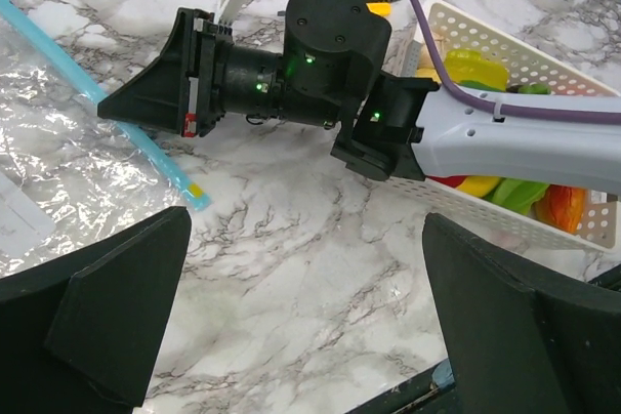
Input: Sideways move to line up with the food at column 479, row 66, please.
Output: right: 19.7 cm
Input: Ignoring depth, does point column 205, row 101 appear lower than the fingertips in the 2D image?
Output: no
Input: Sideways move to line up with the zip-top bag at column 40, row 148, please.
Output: left: 24.7 cm
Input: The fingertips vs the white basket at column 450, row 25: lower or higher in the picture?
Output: lower
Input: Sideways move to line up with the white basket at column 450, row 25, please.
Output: right: 15.7 cm
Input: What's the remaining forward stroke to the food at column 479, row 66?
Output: 32.3 cm
